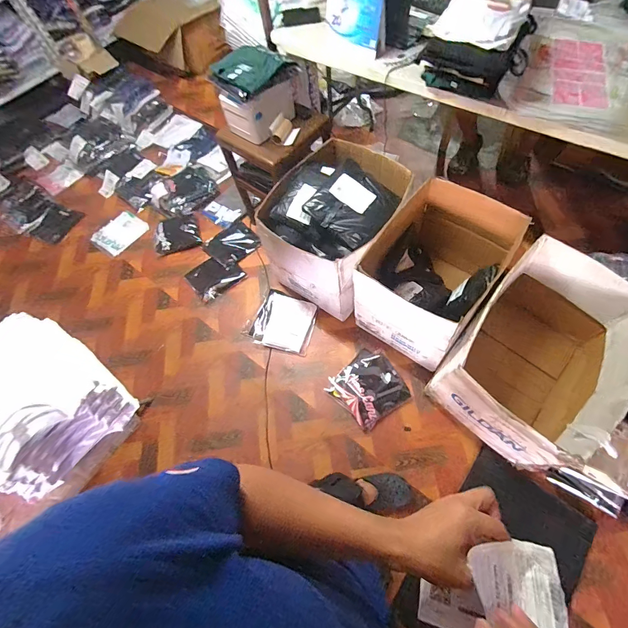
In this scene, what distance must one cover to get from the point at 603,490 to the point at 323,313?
124.3cm

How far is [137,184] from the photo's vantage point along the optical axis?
7.105ft

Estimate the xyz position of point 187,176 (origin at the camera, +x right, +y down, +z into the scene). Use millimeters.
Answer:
(-705, -773, 1974)

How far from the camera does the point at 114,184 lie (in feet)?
7.113

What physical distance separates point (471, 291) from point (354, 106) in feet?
4.749

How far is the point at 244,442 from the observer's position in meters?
1.361

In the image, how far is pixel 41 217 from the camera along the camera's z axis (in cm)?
216.0

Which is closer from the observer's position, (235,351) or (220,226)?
(235,351)

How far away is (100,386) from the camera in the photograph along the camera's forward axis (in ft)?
2.229

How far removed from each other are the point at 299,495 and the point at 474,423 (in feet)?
3.128

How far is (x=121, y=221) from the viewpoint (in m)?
1.964

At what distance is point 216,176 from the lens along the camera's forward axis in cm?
210.7

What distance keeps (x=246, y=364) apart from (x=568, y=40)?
1726 mm

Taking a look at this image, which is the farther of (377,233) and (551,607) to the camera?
(377,233)

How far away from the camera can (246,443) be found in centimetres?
135.5

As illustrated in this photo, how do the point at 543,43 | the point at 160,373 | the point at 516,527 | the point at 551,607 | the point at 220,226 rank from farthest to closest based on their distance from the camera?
the point at 220,226 → the point at 160,373 → the point at 516,527 → the point at 543,43 → the point at 551,607

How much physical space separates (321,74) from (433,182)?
1139 millimetres

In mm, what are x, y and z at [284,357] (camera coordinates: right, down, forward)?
(-126, 200, 1507)

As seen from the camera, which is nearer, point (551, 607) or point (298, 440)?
point (551, 607)

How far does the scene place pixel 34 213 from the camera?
2.135 m

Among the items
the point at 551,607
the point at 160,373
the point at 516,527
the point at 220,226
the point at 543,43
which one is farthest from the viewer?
the point at 220,226

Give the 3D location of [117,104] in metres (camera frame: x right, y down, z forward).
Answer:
(-1.264, -1.361, 2.326)

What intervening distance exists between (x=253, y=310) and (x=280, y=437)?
615 mm
